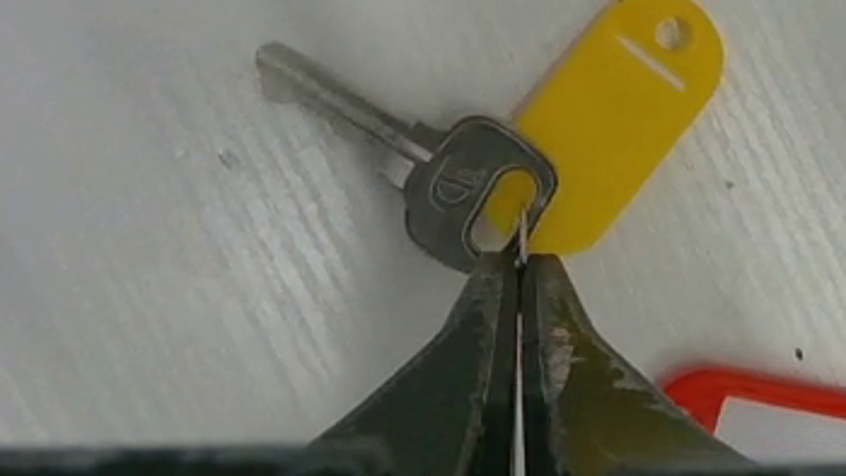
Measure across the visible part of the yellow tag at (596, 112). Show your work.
Physical size ~ 2.3 cm
Edges: (549, 75), (659, 163)
Size in pixels = sqrt((659 - 549)**2 + (163 - 75)**2) = 141 px
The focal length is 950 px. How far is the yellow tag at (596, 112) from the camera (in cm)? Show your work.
Depth = focal length * physical size / size in pixels = 950 * 2.3 / 141 = 15.5 cm
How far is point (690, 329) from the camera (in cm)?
16.2
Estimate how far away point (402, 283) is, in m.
0.158
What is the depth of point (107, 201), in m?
0.153
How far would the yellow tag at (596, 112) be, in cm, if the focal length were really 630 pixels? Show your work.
Depth = focal length * physical size / size in pixels = 630 * 2.3 / 141 = 10.3 cm
